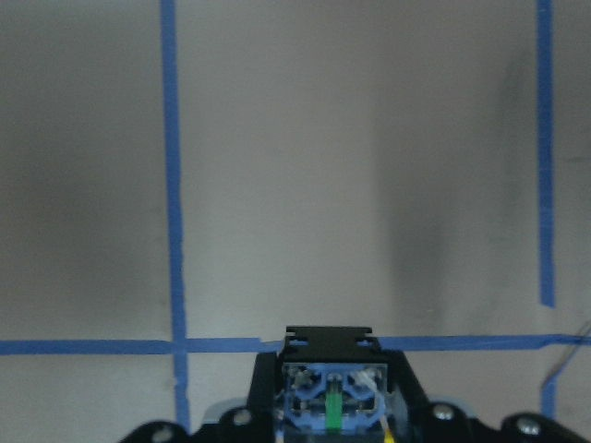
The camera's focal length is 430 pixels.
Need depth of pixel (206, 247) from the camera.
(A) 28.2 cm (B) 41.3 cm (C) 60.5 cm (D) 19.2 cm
A
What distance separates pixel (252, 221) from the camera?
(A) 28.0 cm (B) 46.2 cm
A
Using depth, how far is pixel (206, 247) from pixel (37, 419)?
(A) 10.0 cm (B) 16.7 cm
B
